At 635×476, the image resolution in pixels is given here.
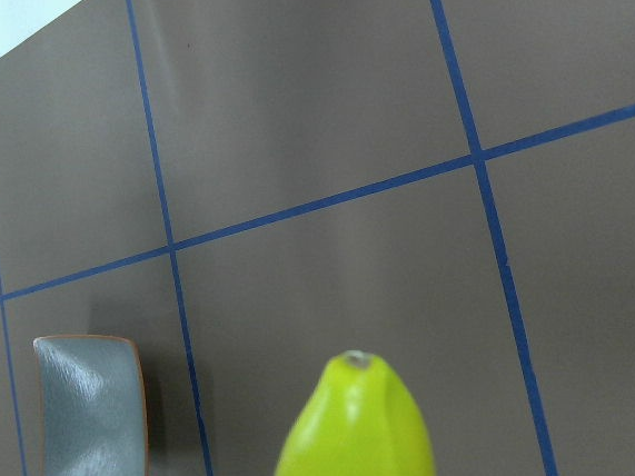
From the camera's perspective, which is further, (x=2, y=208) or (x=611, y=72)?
(x=2, y=208)

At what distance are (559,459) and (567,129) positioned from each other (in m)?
0.290

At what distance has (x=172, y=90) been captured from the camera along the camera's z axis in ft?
2.197

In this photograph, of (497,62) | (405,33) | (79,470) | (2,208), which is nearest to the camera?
(497,62)

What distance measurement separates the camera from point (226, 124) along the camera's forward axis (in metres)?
0.628

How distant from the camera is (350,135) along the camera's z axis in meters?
0.550

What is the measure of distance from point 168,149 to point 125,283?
199 mm

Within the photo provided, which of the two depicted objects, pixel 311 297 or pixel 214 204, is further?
pixel 214 204

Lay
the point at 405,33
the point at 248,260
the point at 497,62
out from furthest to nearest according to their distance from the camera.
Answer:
the point at 248,260 → the point at 405,33 → the point at 497,62

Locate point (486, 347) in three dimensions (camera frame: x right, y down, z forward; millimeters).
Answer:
(158, 103, 486)

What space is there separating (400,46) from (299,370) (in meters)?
0.366

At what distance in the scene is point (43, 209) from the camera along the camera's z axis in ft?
2.632

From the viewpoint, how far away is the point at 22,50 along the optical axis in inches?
32.52

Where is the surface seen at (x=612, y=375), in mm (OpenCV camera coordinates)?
(248, 116, 438)

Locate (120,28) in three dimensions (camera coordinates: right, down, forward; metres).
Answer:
(-0.278, -0.297, 0.716)

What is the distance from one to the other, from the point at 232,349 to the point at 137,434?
158 mm

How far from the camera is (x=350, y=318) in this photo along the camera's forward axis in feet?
1.810

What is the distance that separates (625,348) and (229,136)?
46.6 cm

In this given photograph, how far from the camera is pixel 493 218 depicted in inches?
18.99

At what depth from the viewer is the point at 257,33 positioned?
1.987ft

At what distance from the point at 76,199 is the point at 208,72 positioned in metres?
0.299

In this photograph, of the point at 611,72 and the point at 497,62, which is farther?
the point at 497,62

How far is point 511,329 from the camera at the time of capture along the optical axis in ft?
1.560
